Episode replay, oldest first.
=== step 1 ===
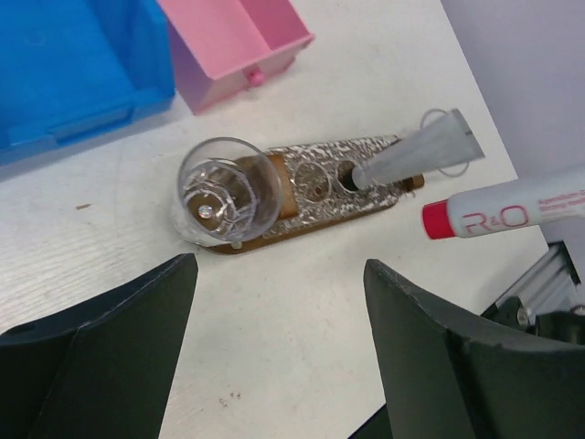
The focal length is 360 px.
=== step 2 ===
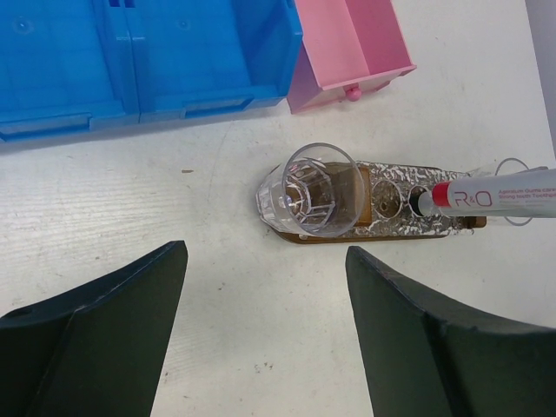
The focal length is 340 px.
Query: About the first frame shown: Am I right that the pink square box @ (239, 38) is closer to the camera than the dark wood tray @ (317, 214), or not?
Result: no
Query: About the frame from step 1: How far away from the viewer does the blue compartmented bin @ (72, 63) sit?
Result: 13.6 inches
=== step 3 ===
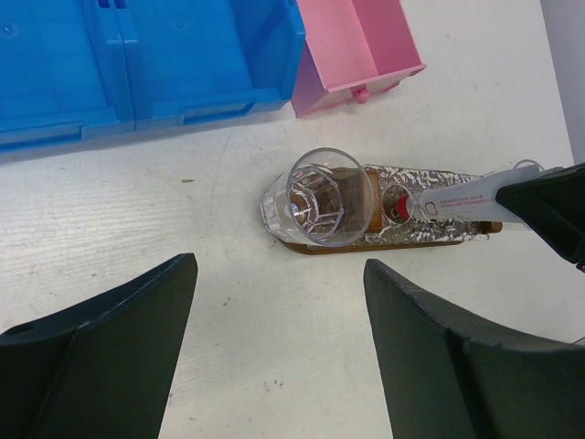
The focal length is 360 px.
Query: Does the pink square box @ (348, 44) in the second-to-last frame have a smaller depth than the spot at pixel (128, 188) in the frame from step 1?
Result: no
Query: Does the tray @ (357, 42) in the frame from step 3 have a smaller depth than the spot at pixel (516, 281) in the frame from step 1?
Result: yes
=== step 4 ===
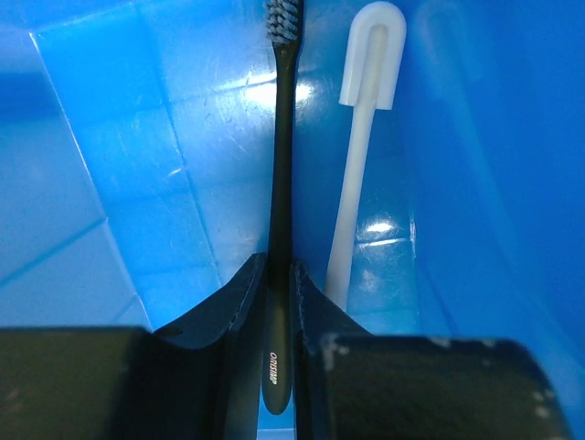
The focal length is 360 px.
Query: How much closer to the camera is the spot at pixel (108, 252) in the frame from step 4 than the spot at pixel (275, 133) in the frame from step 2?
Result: 10.3 inches
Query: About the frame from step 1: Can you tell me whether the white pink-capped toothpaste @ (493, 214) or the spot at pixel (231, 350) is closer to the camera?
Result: the white pink-capped toothpaste @ (493, 214)
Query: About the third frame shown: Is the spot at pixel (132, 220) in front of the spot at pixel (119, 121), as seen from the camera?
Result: no
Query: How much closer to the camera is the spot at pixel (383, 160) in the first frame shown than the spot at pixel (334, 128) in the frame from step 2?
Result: 3.4 inches
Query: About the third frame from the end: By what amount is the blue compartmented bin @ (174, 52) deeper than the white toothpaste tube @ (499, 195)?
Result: 3.1 inches
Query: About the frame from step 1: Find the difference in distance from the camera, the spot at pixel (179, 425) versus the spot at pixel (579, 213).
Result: 5.1 inches
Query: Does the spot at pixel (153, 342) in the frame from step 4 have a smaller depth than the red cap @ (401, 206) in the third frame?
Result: yes
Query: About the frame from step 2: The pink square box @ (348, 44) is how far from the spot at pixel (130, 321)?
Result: 18.8 inches
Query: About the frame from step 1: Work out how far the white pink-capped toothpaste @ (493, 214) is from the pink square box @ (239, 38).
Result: 14.5 inches
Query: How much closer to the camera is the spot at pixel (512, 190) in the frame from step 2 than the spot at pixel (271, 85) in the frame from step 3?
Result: 3.3 inches
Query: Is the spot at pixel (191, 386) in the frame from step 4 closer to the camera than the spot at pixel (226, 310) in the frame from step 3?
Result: yes
